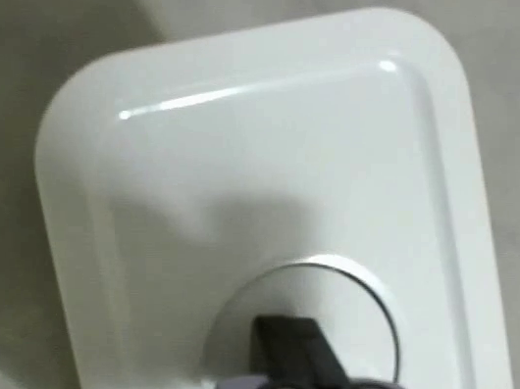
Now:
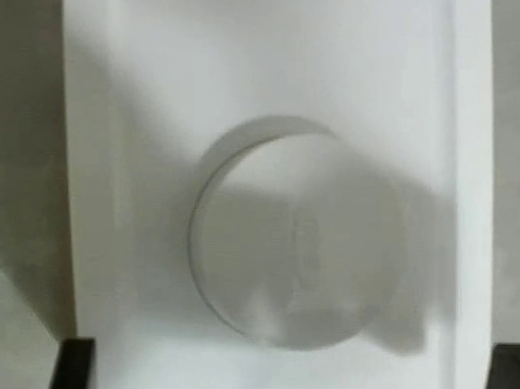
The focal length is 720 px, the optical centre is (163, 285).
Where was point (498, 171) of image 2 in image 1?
out of view
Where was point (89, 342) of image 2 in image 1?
on the gripper
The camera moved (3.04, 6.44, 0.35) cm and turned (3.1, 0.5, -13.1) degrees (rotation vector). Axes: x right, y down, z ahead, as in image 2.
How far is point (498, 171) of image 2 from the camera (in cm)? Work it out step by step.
In image 1: out of view, so can't triangulate
Depth: about 35.8 cm
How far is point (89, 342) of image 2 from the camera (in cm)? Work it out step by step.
In image 1: it moves with the camera, so can't triangulate
Depth: about 14.9 cm
